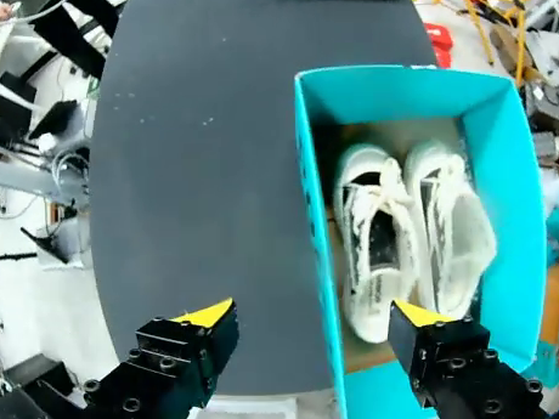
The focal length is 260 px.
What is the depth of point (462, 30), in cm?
121.7
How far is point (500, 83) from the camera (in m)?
0.242
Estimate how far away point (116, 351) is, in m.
0.325
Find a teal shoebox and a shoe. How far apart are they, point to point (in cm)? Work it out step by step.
Teal shoebox: pixel (348, 98), depth ~ 27.7 cm
Shoe: pixel (372, 202), depth ~ 28.4 cm
Gap across the image ~ 12.3 cm
Depth gap = 28.4 - 27.7 = 0.7 cm
Straight-line distance = sqrt(gap across the image**2 + depth gap**2) = sqrt(12.3**2 + 0.7**2) = 12.3 cm
